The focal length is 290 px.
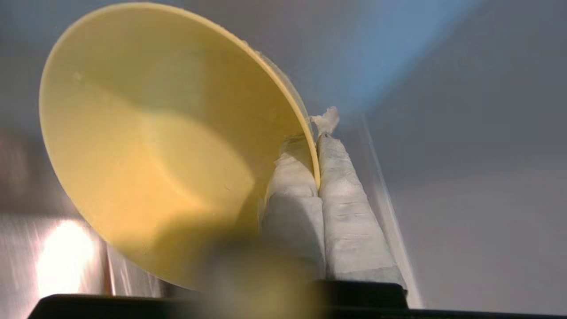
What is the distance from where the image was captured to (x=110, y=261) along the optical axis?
386 mm

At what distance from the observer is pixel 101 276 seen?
1.233 ft

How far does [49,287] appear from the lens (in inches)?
13.58
